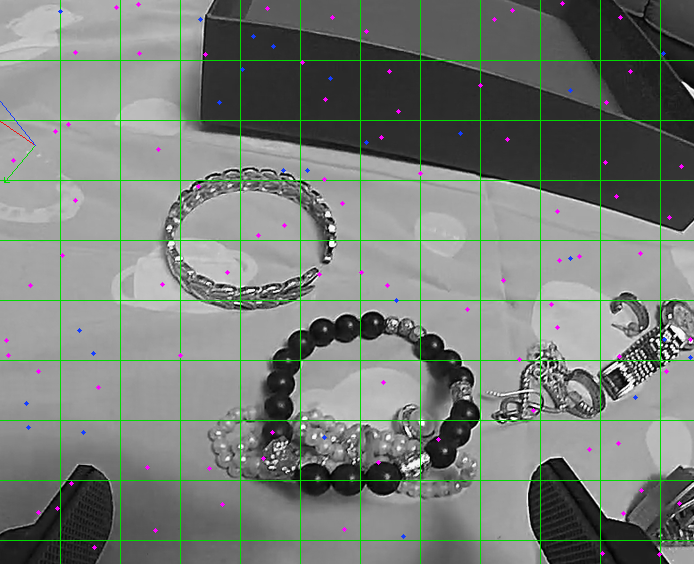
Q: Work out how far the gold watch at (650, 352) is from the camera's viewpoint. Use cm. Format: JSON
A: {"value_cm": 19}
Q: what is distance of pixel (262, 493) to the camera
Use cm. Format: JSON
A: {"value_cm": 13}
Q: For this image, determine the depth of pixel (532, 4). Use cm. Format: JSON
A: {"value_cm": 38}
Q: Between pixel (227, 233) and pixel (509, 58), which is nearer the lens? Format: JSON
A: {"value": "pixel (227, 233)"}
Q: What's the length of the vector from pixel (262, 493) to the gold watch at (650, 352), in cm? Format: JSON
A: {"value_cm": 15}
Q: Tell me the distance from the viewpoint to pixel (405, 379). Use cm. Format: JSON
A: {"value_cm": 16}
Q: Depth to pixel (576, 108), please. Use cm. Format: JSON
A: {"value_cm": 20}
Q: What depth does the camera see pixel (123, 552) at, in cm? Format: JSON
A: {"value_cm": 11}
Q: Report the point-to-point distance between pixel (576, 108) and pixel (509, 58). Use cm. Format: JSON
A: {"value_cm": 14}
